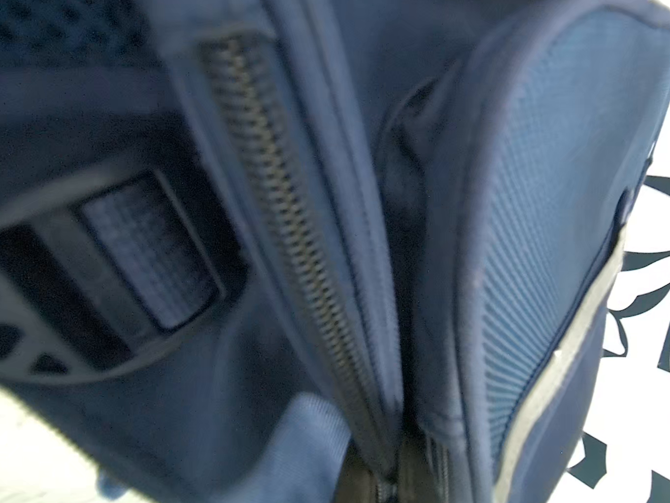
- estimated depth of the spot at (364, 446): 7.2 cm
- distance from camera to the spot at (471, 318): 6.1 cm
- front-most of the spot at (444, 307), the spot at (566, 489): The spot at (444, 307)
- the spot at (404, 424) distance from lens: 7.4 cm
- larger camera distance the spot at (475, 93) or the spot at (644, 407): The spot at (644, 407)
